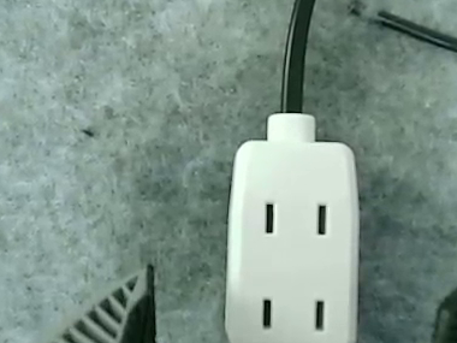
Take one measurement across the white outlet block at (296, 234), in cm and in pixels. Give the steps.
Physical size ≈ 2.8 cm
Edge pixels: (227, 232), (358, 236)
Size in the image = sqrt((358 - 227)^2 + (236 - 232)^2) = 131 px
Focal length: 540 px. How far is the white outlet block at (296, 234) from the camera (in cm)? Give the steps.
Distance from the camera = focal length * physical size / size in the image = 540 * 2.8 / 131 = 11.5 cm
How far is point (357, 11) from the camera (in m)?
0.145
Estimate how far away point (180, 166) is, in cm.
14.5
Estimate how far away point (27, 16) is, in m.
0.147
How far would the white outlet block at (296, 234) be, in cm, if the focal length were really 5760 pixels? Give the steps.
Distance from the camera = focal length * physical size / size in the image = 5760 * 2.8 / 131 = 123.1 cm
